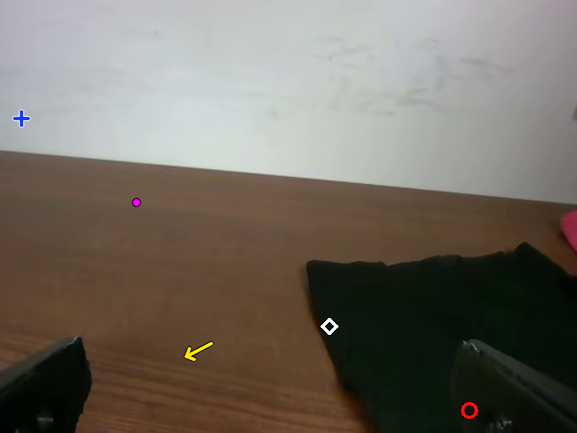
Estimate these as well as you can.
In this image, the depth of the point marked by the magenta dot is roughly 53 centimetres.
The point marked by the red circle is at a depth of 9 centimetres.
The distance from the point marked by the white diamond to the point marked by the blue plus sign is 62 centimetres.
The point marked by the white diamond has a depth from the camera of 35 centimetres.
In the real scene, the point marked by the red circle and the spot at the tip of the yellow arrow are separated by 26 centimetres, point to point.
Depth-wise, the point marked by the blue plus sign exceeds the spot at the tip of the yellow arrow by 32 centimetres.
